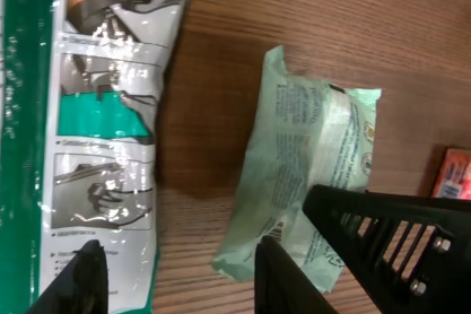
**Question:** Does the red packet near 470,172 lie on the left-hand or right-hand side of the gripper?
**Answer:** I'd say right.

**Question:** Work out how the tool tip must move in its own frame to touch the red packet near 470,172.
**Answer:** You'd move 233 millimetres to the right, 94 millimetres down and 187 millimetres forward.

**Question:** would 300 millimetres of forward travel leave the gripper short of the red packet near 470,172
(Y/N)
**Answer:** N

